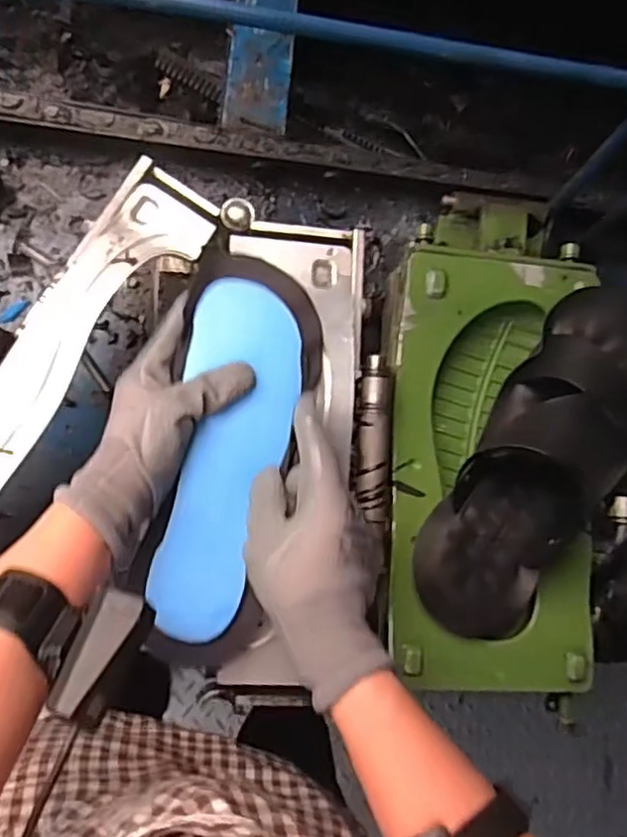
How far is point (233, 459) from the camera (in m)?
0.47
